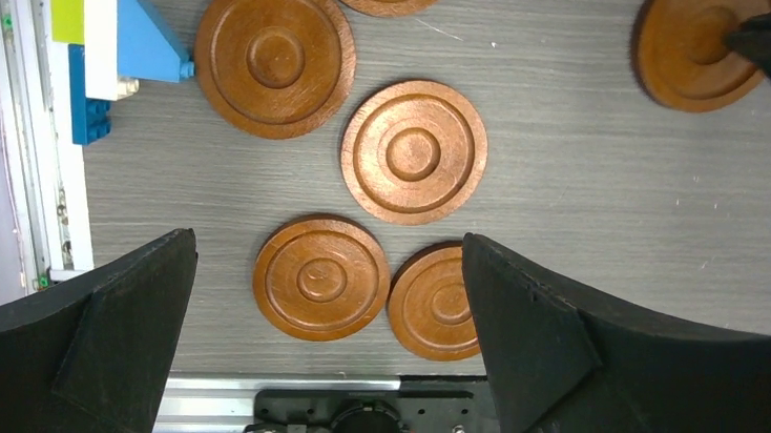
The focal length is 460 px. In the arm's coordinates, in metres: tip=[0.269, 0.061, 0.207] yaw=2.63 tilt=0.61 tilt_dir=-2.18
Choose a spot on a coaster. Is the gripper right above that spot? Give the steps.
Coaster: at (274, 57)
Where the gripper would land: (315, 138)
Error right in the image ≈ -0.027 m
Error up in the image ≈ 0.058 m
Image right, in the arm's axes = (cos(yaw), sin(yaw)) = (cos(2.63), sin(2.63)) = (-0.872, 0.490)
Image up, in the arm's axes = (-sin(yaw), cos(yaw)) = (-0.490, -0.872)
Move = error right × image right + error up × image up = -0.027 × (-0.872, 0.490) + 0.058 × (-0.490, -0.872) = (-0.005, -0.064) m
Goal = tip + move = (0.269, 0.061) + (-0.005, -0.064) = (0.264, -0.003) m
Length of the move = √((-0.005)² + (-0.064)²) = 0.064 m
Lined up (within 0.02 m)? 0.064 ≥ 0.02, so no
